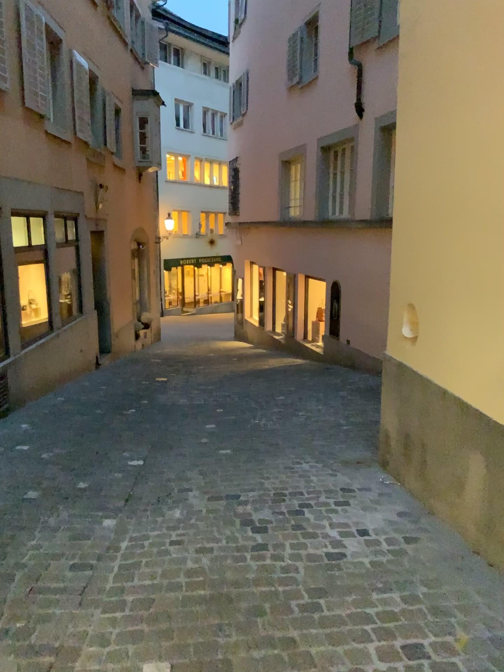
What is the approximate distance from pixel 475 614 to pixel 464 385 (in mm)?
1119

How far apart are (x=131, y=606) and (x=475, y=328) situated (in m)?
2.10

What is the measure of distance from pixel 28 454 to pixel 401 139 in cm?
372

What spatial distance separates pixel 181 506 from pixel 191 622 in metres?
1.25

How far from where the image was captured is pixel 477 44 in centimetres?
272

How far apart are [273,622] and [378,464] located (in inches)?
84.6

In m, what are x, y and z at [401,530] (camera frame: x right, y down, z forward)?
(0.84, 1.12, 3.11)

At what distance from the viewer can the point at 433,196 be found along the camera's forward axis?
130 inches

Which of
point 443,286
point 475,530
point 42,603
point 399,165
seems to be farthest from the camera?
point 399,165

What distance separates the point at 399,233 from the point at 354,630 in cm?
241

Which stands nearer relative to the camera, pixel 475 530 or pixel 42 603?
pixel 42 603

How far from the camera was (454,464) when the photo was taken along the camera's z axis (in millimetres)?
3084

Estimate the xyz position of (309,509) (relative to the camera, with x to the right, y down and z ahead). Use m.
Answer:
(0.36, 1.11, 3.43)

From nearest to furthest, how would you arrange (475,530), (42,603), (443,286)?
(42,603)
(475,530)
(443,286)

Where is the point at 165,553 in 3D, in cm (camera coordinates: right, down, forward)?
(-45, 118, 291)

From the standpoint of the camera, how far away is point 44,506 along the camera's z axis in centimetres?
353

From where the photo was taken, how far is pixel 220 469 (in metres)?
4.27

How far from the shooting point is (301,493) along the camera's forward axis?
12.1 feet

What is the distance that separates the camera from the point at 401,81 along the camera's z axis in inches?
141

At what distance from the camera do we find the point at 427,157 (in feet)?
11.0

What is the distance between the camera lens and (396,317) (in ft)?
12.7
